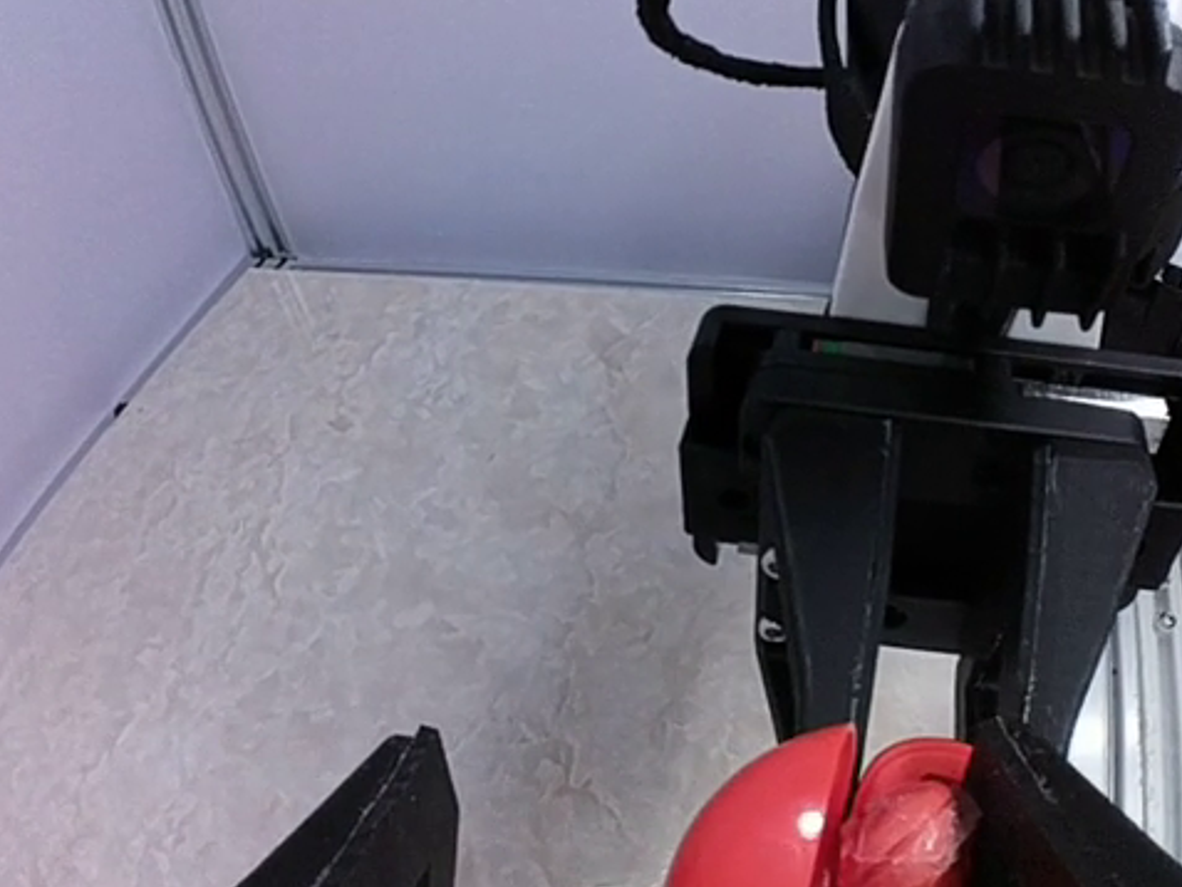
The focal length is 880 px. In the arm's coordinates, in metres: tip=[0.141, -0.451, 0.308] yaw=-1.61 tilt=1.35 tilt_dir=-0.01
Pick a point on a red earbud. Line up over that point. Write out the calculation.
Red earbud: at (905, 843)
Spot straight below the gripper: (707, 776)
Gap right in the image ≈ 0.022 m
Gap up in the image ≈ -0.011 m
Image right, in the arm's axes = (cos(yaw), sin(yaw)) = (cos(-1.61), sin(-1.61)) = (-0.039, -0.999)
Image up, in the arm's axes = (-sin(yaw), cos(yaw)) = (0.999, -0.039)
Move = gap right × image right + gap up × image up = 0.022 × (-0.039, -0.999) + (-0.011) × (0.999, -0.039) = (-0.012, -0.022) m
Goal = tip + move = (0.141, -0.451) + (-0.012, -0.022) = (0.129, -0.473) m
Length of the move = √((-0.012)² + (-0.022)²) = 0.025 m
Lined up before moving (within 0.02 m)? 0.025 ≥ 0.02, so no
